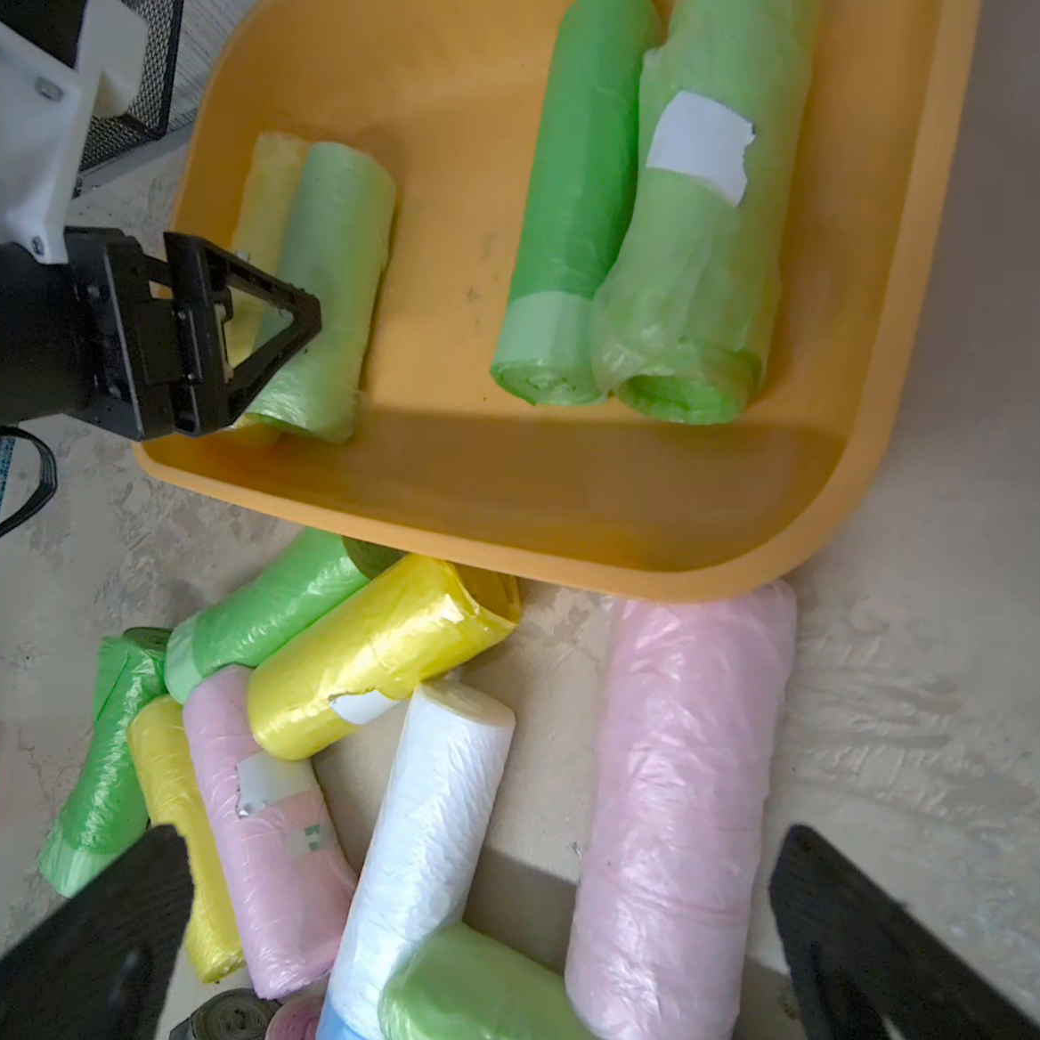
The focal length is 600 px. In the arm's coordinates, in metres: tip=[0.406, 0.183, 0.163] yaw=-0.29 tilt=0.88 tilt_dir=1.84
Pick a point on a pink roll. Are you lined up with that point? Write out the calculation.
Pink roll: pixel (701, 662)
Going straight down, the gripper lands at: (669, 791)
Offset right in the image ≈ 0.013 m
Offset up in the image ≈ 0.035 m
Image right, in the arm's axes = (cos(yaw), sin(yaw)) = (cos(-0.29), sin(-0.29)) = (0.958, -0.286)
Image up, in the arm's axes = (-sin(yaw), cos(yaw)) = (0.286, 0.958)
Move = offset right × image right + offset up × image up = 0.013 × (0.958, -0.286) + 0.035 × (0.286, 0.958) = (0.022, 0.030) m
New position = tip + move = (0.406, 0.183) + (0.022, 0.030) = (0.428, 0.213) m
Length of the move = √(0.022² + 0.030²) = 0.037 m
Lined up (within 0.02 m)? 0.037 ≥ 0.02, so no
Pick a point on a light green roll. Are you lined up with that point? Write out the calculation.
Light green roll: pixel (345, 198)
Going straight down, the gripper lands at: (669, 791)
Offset right in the image ≈ -0.143 m
Offset up in the image ≈ 0.254 m
Image right, in the arm's axes = (cos(yaw), sin(yaw)) = (cos(-0.29), sin(-0.29)) = (0.958, -0.286)
Image up, in the arm's axes = (-sin(yaw), cos(yaw)) = (0.286, 0.958)
Move = offset right × image right + offset up × image up = -0.143 × (0.958, -0.286) + 0.254 × (0.286, 0.958) = (-0.064, 0.284) m
New position = tip + move = (0.406, 0.183) + (-0.064, 0.284) = (0.342, 0.467) m
Length of the move = √((-0.064)² + 0.284²) = 0.291 m
Lined up (within 0.02 m)? 0.291 ≥ 0.02, so no
